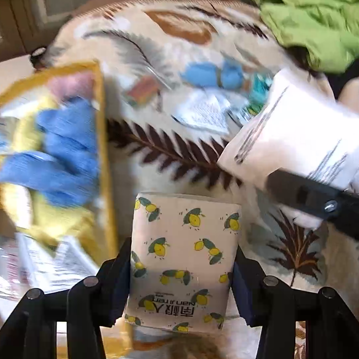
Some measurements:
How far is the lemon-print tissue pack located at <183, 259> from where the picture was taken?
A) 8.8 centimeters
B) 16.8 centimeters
A
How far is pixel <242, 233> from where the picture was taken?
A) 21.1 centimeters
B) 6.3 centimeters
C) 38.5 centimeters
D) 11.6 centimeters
A
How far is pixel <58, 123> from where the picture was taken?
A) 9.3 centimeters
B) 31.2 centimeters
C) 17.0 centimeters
C
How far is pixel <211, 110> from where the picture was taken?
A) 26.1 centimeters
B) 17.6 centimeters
A
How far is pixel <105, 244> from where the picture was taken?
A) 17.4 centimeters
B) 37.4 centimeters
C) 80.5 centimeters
A
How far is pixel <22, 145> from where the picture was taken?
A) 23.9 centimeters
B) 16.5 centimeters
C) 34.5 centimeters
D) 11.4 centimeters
B
